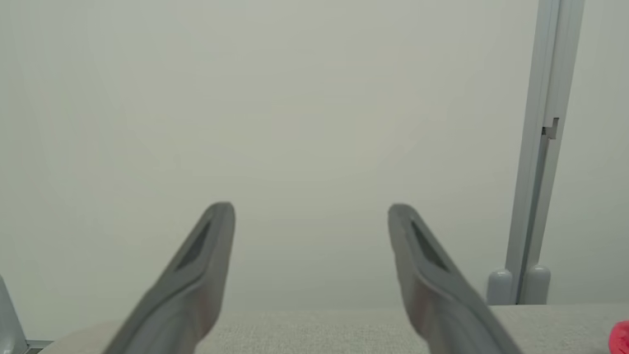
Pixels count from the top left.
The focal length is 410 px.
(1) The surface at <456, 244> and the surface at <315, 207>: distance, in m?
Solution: 0.244 metres.
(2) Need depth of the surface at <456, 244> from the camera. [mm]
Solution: 670 millimetres.
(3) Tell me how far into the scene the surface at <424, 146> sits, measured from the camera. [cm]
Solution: 62.6 centimetres.
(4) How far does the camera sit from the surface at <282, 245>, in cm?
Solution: 70.0 centimetres.
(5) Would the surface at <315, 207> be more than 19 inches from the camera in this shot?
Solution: Yes.
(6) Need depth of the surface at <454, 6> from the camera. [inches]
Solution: 22.1 inches.
